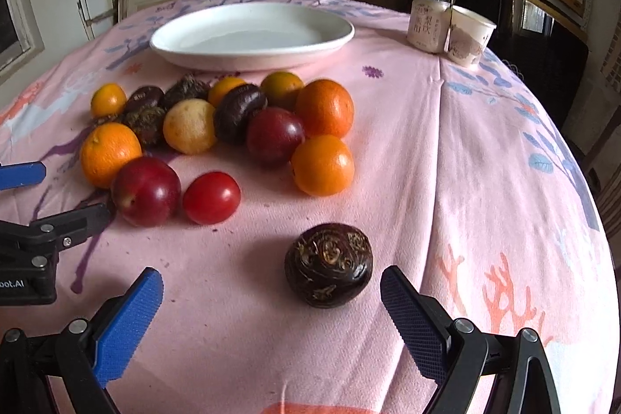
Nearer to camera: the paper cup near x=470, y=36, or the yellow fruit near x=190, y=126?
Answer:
The yellow fruit is closer to the camera.
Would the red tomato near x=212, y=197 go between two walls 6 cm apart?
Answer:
Yes.
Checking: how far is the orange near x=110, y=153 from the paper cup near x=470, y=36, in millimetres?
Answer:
Somewhere around 439 mm.
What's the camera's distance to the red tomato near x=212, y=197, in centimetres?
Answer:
About 13.8 cm.
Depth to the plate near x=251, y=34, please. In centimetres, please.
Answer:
I'd say 33.8 cm.
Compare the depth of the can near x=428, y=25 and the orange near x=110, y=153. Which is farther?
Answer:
I'd go with the can.
